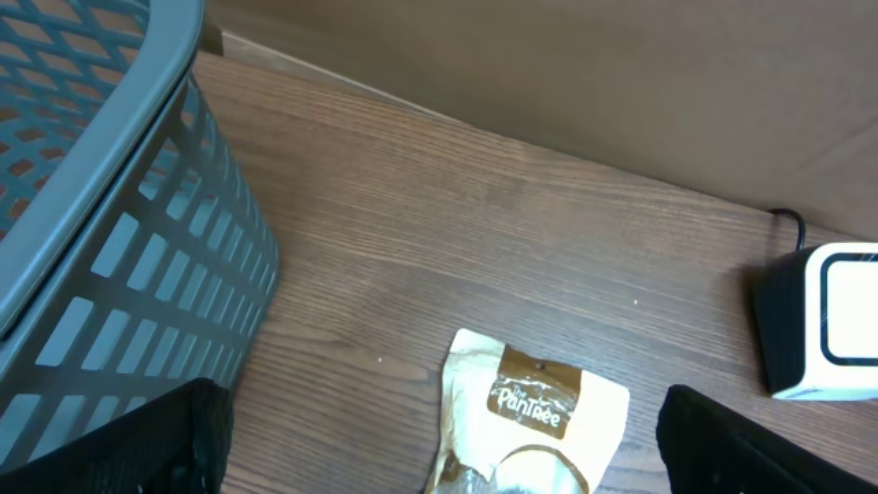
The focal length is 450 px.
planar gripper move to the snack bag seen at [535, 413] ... 7.7 cm to the right, 20.4 cm down
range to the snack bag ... 35.7 cm
